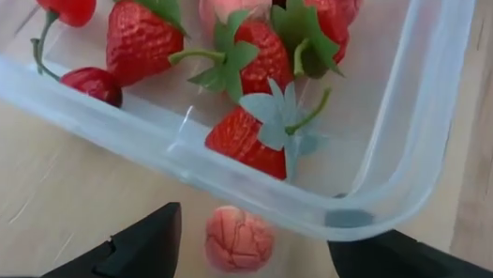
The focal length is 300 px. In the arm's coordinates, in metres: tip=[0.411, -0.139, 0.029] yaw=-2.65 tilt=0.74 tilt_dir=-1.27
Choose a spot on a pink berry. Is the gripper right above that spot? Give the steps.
Pink berry: at (239, 239)
Going straight down, the gripper lands at: (254, 215)
Gap right in the picture ≈ -0.006 m
Gap up in the picture ≈ -0.008 m
Picture right, in the arm's axes = (cos(yaw), sin(yaw)) = (cos(-2.65), sin(-2.65)) = (-0.882, -0.472)
Picture up, in the arm's axes = (-sin(yaw), cos(yaw)) = (0.472, -0.882)
Move = gap right * picture right + gap up * picture up = -0.006 * (-0.882, -0.472) + (-0.008) * (0.472, -0.882) = (0.002, 0.010) m
Target = tip + move = (0.411, -0.139) + (0.002, 0.010) = (0.413, -0.129) m
Length of the move = sqrt(0.002^2 + 0.010^2) = 0.010 m
Lined up (within 0.02 m)? 0.010 < 0.02, so yes
